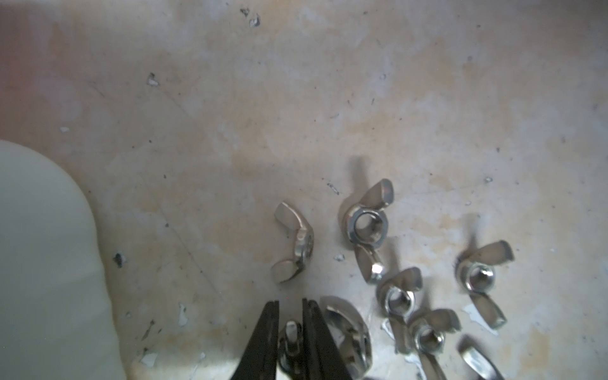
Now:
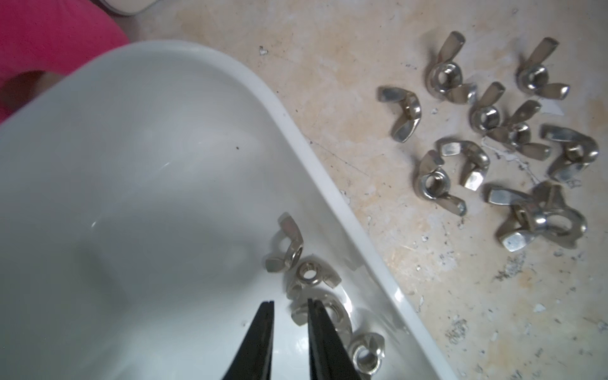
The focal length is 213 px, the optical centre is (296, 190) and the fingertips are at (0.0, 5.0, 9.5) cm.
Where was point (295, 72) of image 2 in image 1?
[183, 126]
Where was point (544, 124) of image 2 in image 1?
[469, 336]
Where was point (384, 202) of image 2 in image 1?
[229, 343]
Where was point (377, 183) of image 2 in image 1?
[231, 315]
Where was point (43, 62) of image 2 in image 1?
out of view
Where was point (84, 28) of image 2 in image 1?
out of view
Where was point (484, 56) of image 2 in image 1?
[429, 217]
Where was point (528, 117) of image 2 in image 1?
[445, 329]
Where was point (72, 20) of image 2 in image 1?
out of view
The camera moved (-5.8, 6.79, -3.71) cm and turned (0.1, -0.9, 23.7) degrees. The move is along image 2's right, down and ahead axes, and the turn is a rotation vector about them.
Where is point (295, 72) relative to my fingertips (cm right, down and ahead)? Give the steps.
In image 1: (183, 126)
Lens distortion: small
Corrected for the turn = (183, 126) rotated by (-0.1, 0.9, -23.7) degrees = (171, 177)
Shift in x = 171 - 295 = -124 px
Pixels from centre = 171 - 296 = -125 px
Depth = (focal length × move right - pixels from centre × move ahead) / shift = (213 × (-5.8) - (-125) × (-3.71)) / (-124) = (-1235.4 - 463.75) / (-124) = -1699.15 / (-124) = 13.7 cm
Right of the camera ≈ 0.0 cm
Down from the camera ≈ -7.1 cm
From the fingertips = (right, down, depth) - fingertips = (0.0, -7.1, 13.7) - (0.0, 5.0, 9.5) = (0.0, -12.1, 4.2) cm
Would closing now pinch that exact spot? no
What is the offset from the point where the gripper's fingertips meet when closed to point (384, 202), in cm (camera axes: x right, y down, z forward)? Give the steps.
In image 1: (229, 343)
Lens distortion: small
Corrected for the turn = (229, 343) rotated by (-0.1, 0.9, -23.7) degrees = (299, 357)
Shift in y = 357 - 202 = 155 px
Pixels from centre = 357 - 190 = 167 px
Depth = (focal length × move down - pixels from centre × move ahead) / shift = (213 × 6.79 - 167 × (-3.71)) / 155 = (1446.27 - (-619.57)) / 155 = 2065.84 / 155 = 13.3 cm
Right of the camera = (x - centre x) × depth / focal length = (384 - 296) × 13.3 / 213 = 5.5 cm
Down from the camera = (y - centre y) × depth / focal length = (202 - 190) × 13.3 / 213 = 0.7 cm
From the fingertips = (right, down, depth) - fingertips = (5.5, 0.7, 13.3) - (0.0, 5.0, 9.5) = (5.5, -4.3, 3.8) cm
Would closing now pinch that exact spot? no
